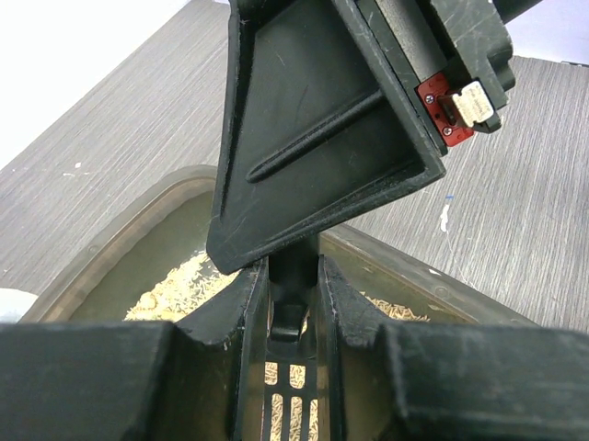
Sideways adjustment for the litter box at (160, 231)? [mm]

left 117

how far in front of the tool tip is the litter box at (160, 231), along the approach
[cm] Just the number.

11.3

